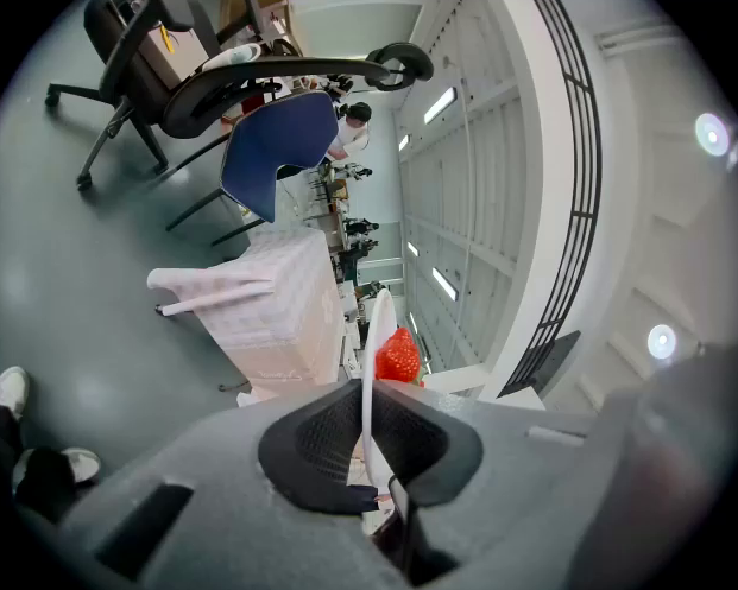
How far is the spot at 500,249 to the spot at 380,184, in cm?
417.8 centimetres
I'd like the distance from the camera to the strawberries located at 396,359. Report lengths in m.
0.118 metres
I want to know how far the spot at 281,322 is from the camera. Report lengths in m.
0.447 metres
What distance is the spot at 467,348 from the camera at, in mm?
3237 millimetres
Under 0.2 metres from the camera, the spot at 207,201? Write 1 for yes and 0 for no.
0
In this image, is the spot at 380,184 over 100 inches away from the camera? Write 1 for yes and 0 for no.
1
